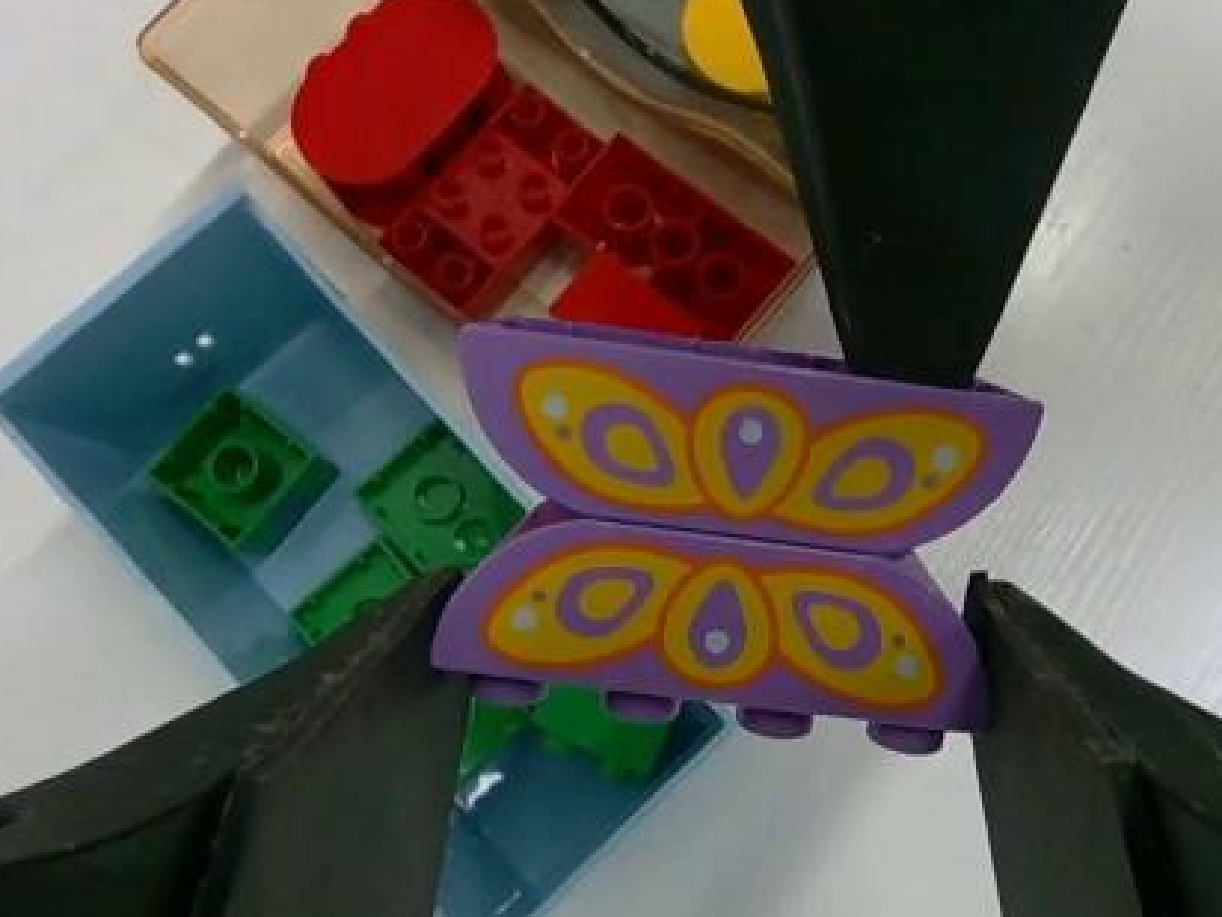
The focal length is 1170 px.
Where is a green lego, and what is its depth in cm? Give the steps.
Position in the image: (244, 476)
Opposite edges: (187, 428), (298, 521)
Size in pixels = sqrt((298 - 187)^2 + (521 - 428)^2) = 145 px
True size ≈ 3.7 cm
Depth = focal length * true size / size in pixels = 1170 * 3.7 / 145 = 29.9 cm
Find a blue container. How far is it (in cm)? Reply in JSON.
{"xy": [218, 310], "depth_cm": 28.7}
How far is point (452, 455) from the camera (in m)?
0.315
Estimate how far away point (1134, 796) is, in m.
0.082
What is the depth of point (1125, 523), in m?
0.335
